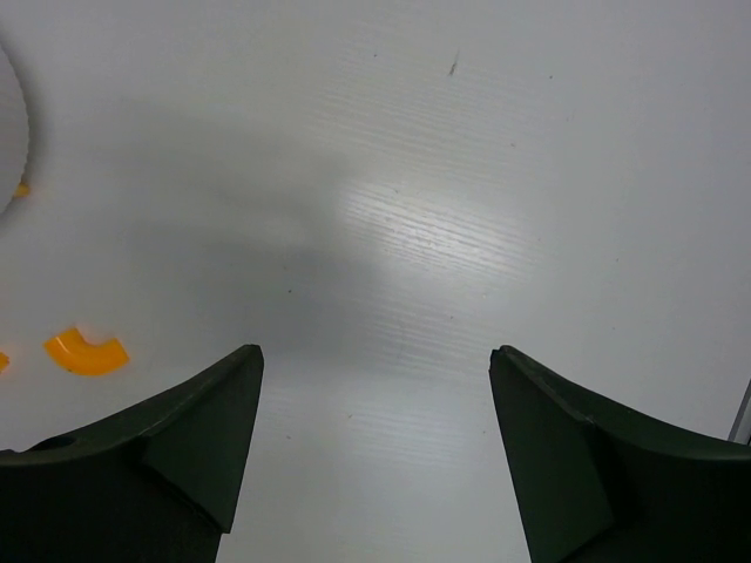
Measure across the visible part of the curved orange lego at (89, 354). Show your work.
Real size ≈ 4.3 cm
Opposite edges: (46, 342), (124, 364)
Size in the image = √((124 − 46)² + (364 − 342)²) = 81 px
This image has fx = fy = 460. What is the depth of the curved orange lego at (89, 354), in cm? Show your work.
Distance from the camera = focal length × real size / size in the image = 460 × 4.3 / 81 = 24.4 cm
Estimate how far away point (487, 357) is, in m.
0.300
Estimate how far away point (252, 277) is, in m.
0.272
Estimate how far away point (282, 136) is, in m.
0.261
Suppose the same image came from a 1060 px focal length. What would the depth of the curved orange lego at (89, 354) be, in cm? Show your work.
Distance from the camera = focal length × real size / size in the image = 1060 × 4.3 / 81 = 56.3 cm
